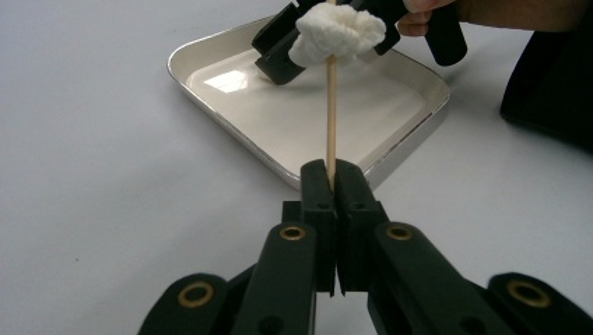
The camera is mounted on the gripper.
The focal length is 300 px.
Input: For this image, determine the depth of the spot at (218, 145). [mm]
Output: 176
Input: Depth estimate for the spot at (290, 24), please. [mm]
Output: 209
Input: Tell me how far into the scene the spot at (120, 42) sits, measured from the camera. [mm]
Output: 231
